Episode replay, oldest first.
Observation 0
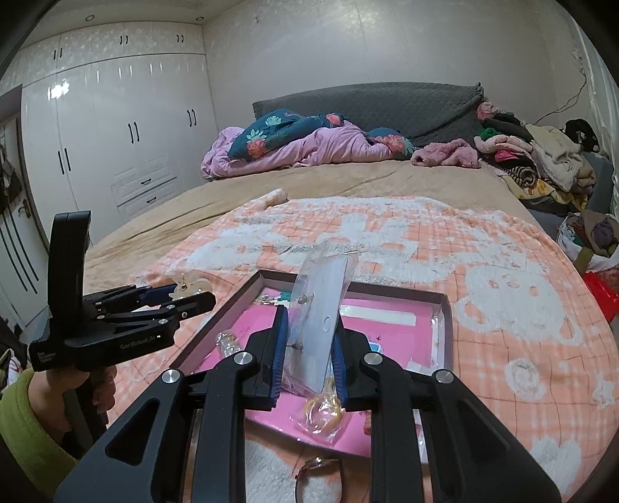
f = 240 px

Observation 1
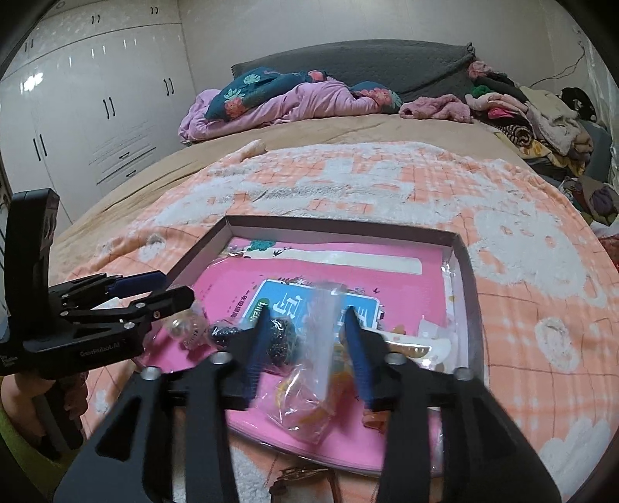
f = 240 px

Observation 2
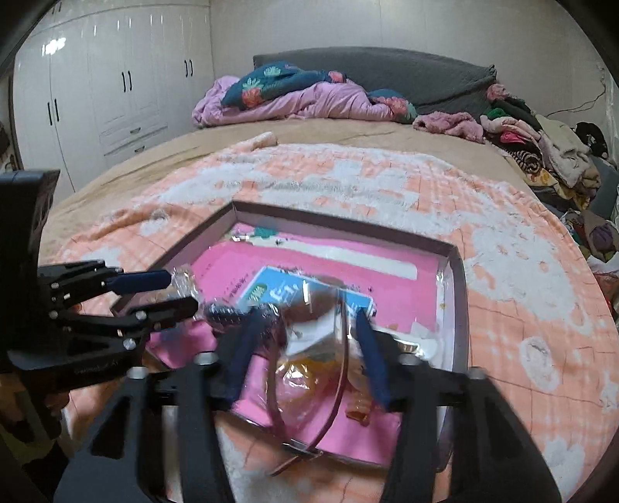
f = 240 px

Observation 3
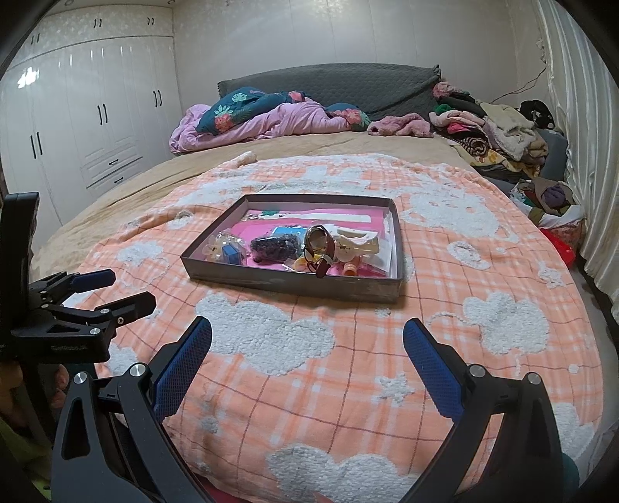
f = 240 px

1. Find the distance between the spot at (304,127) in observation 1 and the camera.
The depth is 102.5cm.
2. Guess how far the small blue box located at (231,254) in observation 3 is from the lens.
About 29.8cm from the camera.
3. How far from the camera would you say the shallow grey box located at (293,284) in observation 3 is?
Estimated at 28.0cm.
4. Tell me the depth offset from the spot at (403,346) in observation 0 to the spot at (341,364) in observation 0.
-18.5cm.
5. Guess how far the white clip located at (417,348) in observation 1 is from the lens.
Approximately 12.4cm.
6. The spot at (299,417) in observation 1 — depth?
Around 13.0cm.
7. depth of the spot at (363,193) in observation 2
The camera is 41.0cm from the spot at (363,193) in observation 2.
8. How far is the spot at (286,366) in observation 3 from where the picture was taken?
It's roughly 22.0cm from the lens.
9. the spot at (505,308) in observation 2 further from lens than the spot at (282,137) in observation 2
no
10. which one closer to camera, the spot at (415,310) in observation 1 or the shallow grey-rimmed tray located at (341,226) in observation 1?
Pretty sure it's the spot at (415,310) in observation 1.
